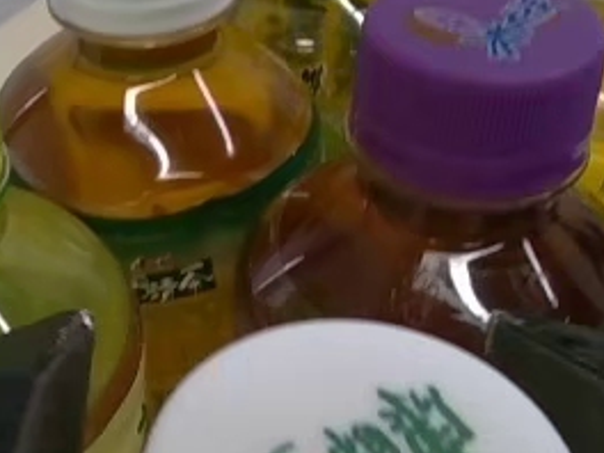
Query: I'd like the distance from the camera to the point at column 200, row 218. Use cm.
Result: approximately 15.9 centimeters
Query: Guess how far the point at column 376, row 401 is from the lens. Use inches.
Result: approximately 2.9 inches
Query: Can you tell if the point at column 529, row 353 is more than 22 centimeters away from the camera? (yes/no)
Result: no
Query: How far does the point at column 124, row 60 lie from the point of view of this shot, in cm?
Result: approximately 15.1 centimeters
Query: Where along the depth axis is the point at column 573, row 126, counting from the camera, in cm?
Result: approximately 11.5 centimeters
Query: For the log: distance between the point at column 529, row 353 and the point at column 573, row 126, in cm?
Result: approximately 3.3 centimeters
